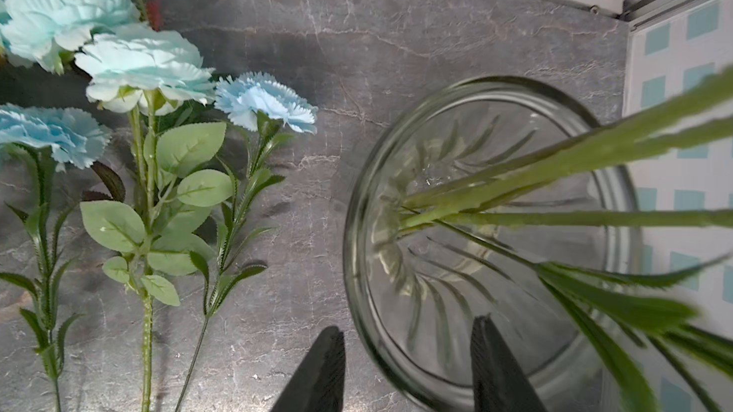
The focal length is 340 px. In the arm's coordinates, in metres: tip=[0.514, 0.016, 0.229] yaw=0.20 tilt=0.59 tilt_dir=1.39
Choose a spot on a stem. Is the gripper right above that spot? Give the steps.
Stem: pixel (148, 302)
Spot straight below the gripper: (347, 241)
Offset right in the image ≈ -0.149 m
Offset up in the image ≈ -0.037 m
Image right, in the arm's axes = (cos(yaw), sin(yaw)) = (cos(0.20), sin(0.20)) = (0.980, 0.199)
Image up, in the arm's axes = (-sin(yaw), cos(yaw)) = (-0.199, 0.980)
Move = offset right × image right + offset up × image up = -0.149 × (0.980, 0.199) + (-0.037) × (-0.199, 0.980) = (-0.139, -0.066) m
New position = tip + move = (0.514, 0.016) + (-0.139, -0.066) = (0.375, -0.050) m
Length of the move = √((-0.139)² + (-0.066)²) = 0.154 m
Lined up (within 0.02 m)? 0.154 ≥ 0.02, so no
